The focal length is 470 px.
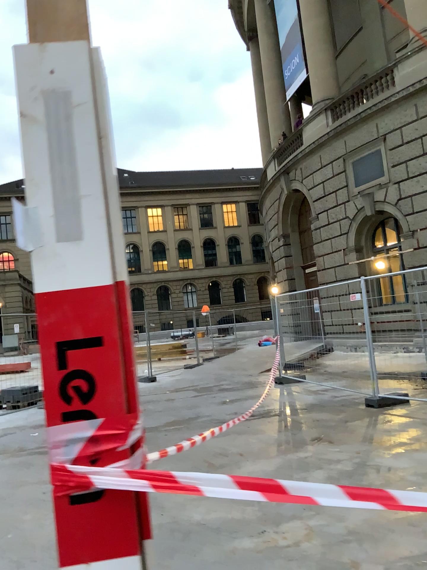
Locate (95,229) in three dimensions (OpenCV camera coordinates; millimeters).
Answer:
(-222, -94, 896)

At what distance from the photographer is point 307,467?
4473mm

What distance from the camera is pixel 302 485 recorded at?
405 centimetres

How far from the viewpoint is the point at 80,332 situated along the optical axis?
0.90 metres

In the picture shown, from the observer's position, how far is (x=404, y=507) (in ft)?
11.3

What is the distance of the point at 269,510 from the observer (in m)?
3.59

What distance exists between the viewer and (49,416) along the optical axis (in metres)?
0.90

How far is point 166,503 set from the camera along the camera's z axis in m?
3.92

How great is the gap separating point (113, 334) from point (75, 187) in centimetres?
29

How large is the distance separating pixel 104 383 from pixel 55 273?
23cm

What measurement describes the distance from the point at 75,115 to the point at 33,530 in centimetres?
349

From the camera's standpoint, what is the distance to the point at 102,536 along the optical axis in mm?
867

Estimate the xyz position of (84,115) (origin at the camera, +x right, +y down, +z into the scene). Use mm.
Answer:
(-251, -319, 926)

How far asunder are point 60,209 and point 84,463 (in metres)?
0.47

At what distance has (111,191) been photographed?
0.93m

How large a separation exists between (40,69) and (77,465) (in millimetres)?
765

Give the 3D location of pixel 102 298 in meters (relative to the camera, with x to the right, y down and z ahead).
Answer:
(-0.21, 0.04, 0.90)
